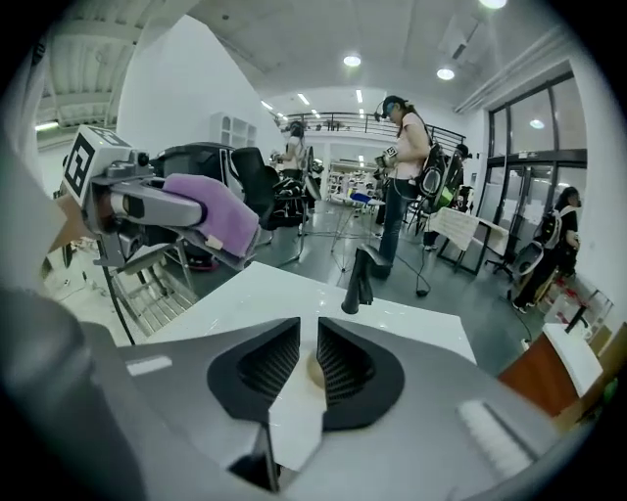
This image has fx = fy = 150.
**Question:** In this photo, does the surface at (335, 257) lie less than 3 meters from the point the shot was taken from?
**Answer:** Yes.

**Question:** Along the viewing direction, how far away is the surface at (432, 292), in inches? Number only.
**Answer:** 45.1

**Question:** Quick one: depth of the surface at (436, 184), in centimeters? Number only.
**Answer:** 78.4

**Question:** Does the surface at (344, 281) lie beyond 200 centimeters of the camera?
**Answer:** No.

